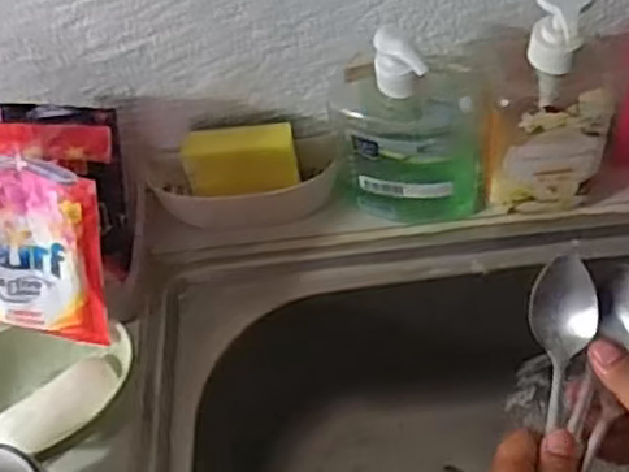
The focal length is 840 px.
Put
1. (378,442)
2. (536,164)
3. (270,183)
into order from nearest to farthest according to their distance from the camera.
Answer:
(536,164), (270,183), (378,442)

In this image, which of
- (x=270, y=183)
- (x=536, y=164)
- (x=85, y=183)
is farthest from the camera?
(x=270, y=183)

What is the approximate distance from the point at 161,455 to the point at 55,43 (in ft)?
0.87

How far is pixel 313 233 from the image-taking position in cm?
62.4

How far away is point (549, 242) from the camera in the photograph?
1.964 feet

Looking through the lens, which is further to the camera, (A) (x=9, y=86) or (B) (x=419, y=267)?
(B) (x=419, y=267)

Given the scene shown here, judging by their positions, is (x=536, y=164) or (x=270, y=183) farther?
(x=270, y=183)

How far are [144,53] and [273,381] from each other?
1.095 feet

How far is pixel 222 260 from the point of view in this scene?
2.045 ft

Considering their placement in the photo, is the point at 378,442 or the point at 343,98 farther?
the point at 378,442

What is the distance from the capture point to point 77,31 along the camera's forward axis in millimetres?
529

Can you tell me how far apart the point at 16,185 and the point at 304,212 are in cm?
20.2

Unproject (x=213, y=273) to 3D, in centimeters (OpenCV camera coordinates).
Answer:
(-7.2, 2.7, 62.4)

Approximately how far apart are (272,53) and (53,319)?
0.21 m

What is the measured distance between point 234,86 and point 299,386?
1.007 feet

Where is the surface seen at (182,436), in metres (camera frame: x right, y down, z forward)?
(-0.084, 0.129, 0.566)

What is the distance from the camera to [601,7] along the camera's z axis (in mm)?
523

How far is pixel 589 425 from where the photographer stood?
473 mm

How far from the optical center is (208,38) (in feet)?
1.75

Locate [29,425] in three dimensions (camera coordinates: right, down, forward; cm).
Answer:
(-16.3, 10.9, 51.7)

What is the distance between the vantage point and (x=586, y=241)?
589 mm

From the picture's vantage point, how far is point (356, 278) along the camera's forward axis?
0.63 metres

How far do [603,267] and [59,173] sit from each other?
0.31 m
